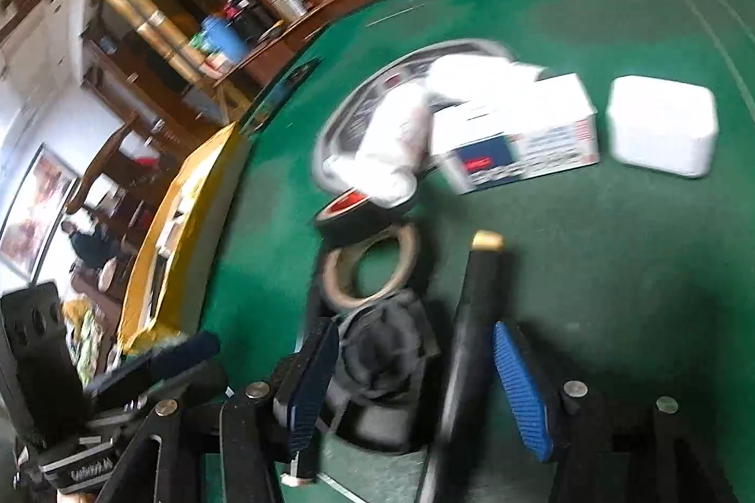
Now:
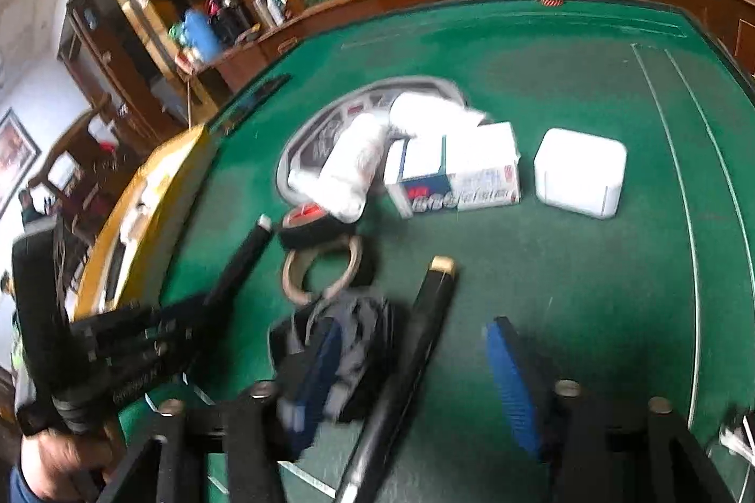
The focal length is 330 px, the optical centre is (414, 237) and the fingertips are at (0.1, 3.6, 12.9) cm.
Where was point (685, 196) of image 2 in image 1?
out of view
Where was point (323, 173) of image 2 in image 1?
[360, 153]
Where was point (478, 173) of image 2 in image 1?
[545, 133]
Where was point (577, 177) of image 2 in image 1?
[662, 129]
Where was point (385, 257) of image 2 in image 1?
[444, 244]
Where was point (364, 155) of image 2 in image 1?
[407, 128]
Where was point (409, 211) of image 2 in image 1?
[467, 185]
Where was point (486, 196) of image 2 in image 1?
[558, 159]
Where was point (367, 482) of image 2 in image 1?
out of view
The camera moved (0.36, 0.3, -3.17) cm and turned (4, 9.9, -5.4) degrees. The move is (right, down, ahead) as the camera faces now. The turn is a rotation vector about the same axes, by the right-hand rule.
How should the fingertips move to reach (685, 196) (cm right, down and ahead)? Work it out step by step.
Match in image 1: out of view, so can't triangulate
Depth by eye ~ 15.3 cm
Right of the camera ~ 17.0 cm
Down from the camera ~ -2.6 cm
From the fingertips = (right, down, depth) - fingertips = (17.0, -2.6, 15.3) - (0.1, 3.6, 12.9) = (16.9, -6.2, 2.4) cm
Would the fingertips close on that exact spot? no
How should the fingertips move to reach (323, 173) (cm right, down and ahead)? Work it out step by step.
Match in image 1: (360, 153)
Lens distortion: too large to triangulate
Depth by eye ~ 21.4 cm
Right of the camera ~ -6.2 cm
Down from the camera ~ -4.3 cm
From the fingertips = (right, down, depth) - fingertips = (-6.2, -4.3, 21.4) - (0.1, 3.6, 12.9) = (-6.3, -7.9, 8.5) cm
Would the fingertips close on that exact spot? no
